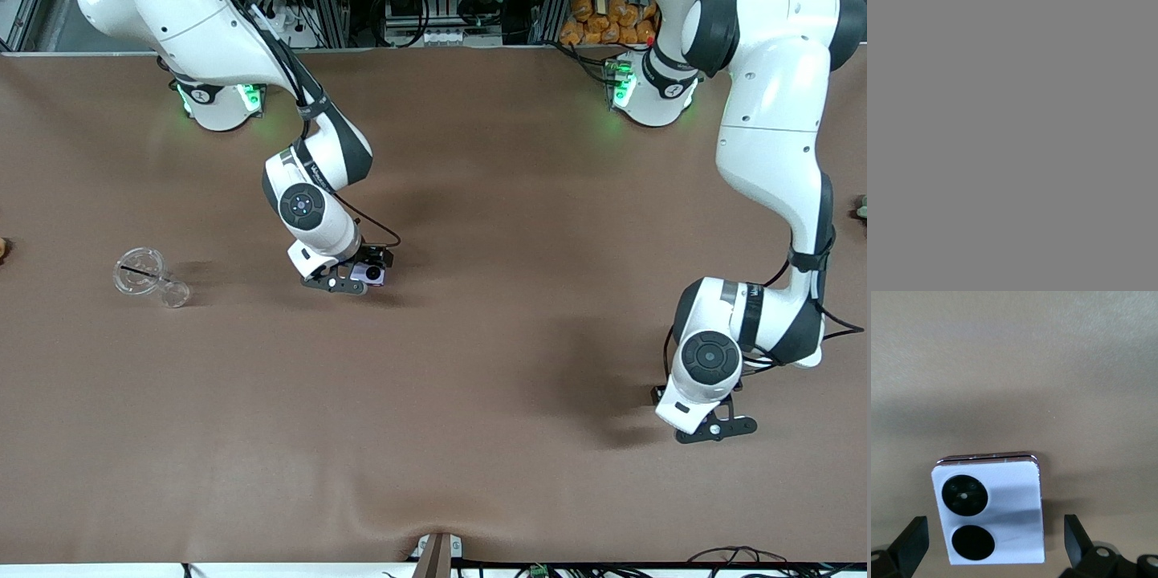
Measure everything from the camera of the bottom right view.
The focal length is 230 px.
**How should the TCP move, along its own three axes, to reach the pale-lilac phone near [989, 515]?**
Left 0.4 cm, then up 0.6 cm, then back 0.7 cm.

